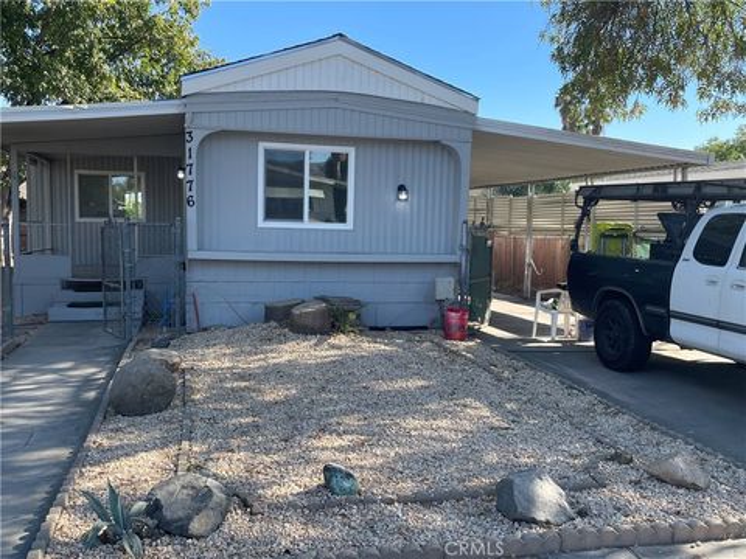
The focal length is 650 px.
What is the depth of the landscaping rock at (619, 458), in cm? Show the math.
Edges: (607, 455), (633, 461)
Actual size ≈ 20.4 cm
Size in the image = √((633 − 607)² + (461 − 455)²) = 27 px
Depth = focal length × actual size ÷ size in the image = 650 × 20.4 ÷ 27 = 491.1 cm
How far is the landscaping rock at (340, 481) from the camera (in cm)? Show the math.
Edges: (323, 479), (357, 479)
Actual size ≈ 22.1 cm
Size in the image = 357 − 323 = 34 px
Depth = focal length × actual size ÷ size in the image = 650 × 22.1 ÷ 34 = 422.5 cm
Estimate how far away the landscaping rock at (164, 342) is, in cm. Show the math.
Edges: (153, 340), (174, 339)
Actual size ≈ 29.2 cm
Size in the image = √((174 − 153)² + (340 − 339)²) = 21 px
Depth = focal length × actual size ÷ size in the image = 650 × 29.2 ÷ 21 = 903.8 cm
